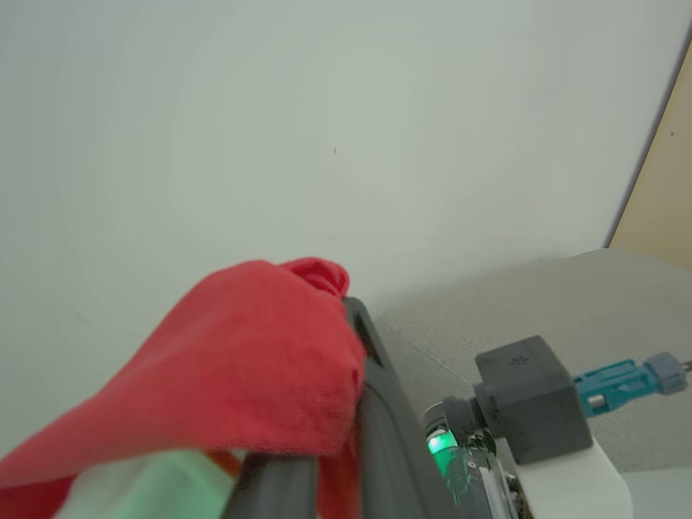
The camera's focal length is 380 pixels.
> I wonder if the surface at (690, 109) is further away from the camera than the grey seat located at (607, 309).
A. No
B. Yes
B
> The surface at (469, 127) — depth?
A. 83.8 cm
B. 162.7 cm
A
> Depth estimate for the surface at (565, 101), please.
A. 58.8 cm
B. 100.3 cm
B
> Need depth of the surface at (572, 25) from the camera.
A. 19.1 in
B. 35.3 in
B
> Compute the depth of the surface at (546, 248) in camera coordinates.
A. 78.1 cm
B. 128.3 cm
B
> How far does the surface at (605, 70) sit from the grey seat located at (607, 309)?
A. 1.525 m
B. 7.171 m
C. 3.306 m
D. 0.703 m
D
